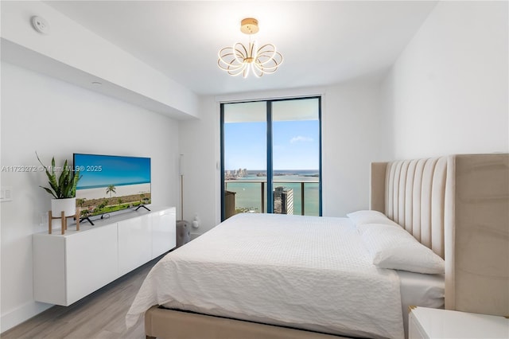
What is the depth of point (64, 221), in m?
2.250
